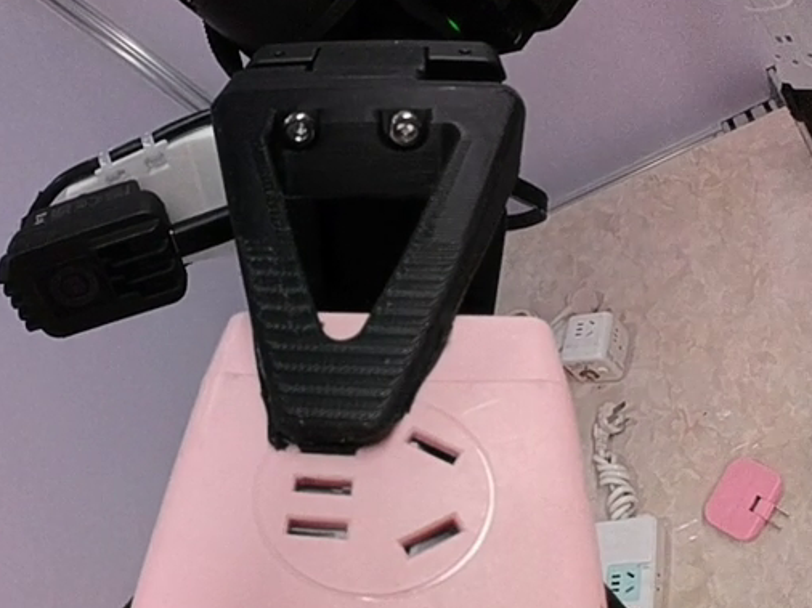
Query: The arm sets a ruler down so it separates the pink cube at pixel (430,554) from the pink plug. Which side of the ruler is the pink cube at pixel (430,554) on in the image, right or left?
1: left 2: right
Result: 1
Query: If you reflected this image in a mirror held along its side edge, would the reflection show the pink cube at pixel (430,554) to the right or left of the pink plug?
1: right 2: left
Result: 1
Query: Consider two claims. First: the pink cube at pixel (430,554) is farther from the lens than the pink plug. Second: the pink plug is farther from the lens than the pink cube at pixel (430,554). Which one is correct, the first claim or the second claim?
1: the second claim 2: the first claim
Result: 1
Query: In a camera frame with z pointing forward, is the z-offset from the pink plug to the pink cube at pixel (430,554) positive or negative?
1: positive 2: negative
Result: 2
